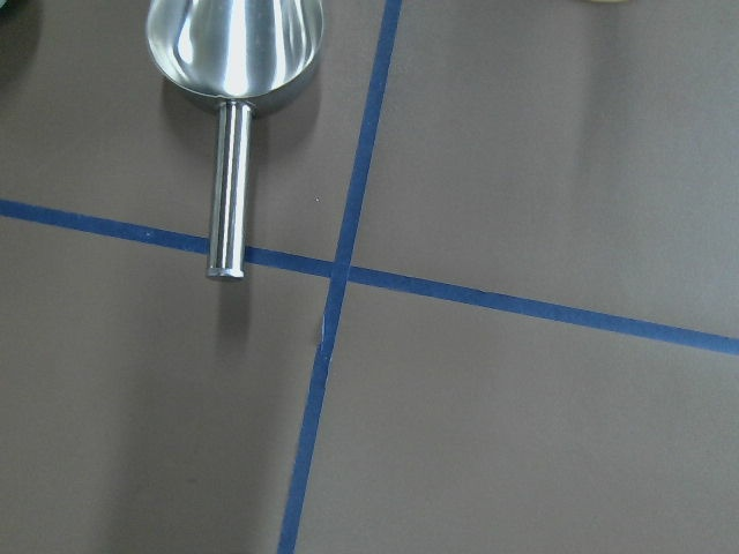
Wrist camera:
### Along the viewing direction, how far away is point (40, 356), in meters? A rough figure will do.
Point (40, 356) sits about 0.31 m away.

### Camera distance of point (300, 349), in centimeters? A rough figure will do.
Roughly 32 cm from the viewpoint.

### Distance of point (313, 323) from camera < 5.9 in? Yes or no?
no

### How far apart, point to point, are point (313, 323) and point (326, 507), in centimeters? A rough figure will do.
11 cm or so.

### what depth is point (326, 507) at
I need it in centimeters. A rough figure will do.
About 32 cm from the camera.

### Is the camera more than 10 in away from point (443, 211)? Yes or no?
yes

